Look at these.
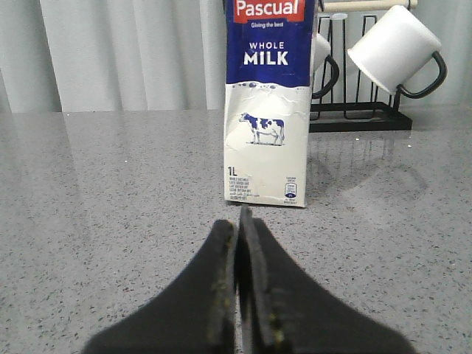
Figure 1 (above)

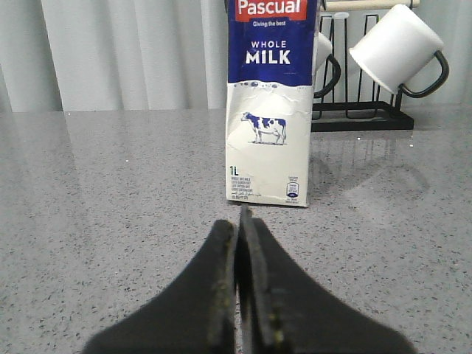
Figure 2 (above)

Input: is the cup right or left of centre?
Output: Right.
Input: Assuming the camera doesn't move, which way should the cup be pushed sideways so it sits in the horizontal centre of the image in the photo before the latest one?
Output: Left.
